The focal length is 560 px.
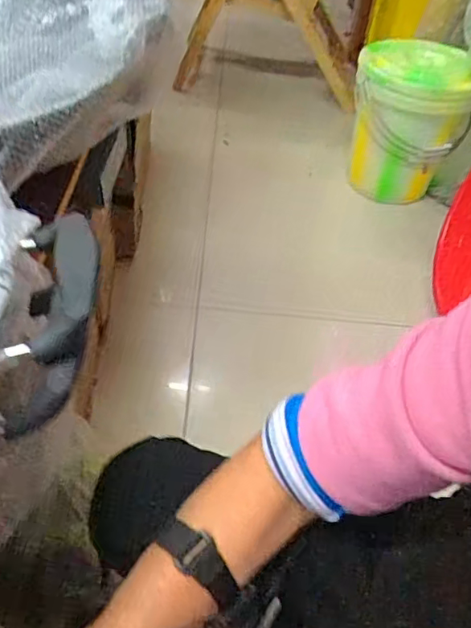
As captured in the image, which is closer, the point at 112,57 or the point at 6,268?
the point at 6,268

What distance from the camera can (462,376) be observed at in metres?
0.27

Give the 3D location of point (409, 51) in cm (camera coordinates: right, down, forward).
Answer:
(44.5, -66.9, 152.1)

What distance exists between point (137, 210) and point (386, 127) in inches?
25.91

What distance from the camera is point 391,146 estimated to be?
149.6cm

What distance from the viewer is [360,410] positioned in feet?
1.03

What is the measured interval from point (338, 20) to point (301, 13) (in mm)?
192

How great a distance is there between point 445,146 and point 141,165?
797mm

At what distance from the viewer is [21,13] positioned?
2.520 ft

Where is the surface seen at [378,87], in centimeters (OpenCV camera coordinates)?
(34.5, -54.2, 142.1)

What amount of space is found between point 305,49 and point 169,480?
7.344 ft

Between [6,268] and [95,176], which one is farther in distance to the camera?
[95,176]

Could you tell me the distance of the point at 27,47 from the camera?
2.471 feet

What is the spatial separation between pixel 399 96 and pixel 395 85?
0.102ft

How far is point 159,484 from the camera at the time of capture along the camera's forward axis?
1.556ft

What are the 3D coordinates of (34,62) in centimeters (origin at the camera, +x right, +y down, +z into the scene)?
(-25.3, -31.4, 73.2)

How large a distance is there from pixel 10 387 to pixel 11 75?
22.91 inches

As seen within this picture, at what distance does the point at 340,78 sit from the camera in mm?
2229

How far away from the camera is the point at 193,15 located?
197.5 cm

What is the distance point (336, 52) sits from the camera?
209.8 centimetres

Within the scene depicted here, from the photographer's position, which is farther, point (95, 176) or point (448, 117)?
point (448, 117)

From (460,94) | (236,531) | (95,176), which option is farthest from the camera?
(460,94)

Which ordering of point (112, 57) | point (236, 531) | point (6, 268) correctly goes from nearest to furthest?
point (6, 268)
point (236, 531)
point (112, 57)
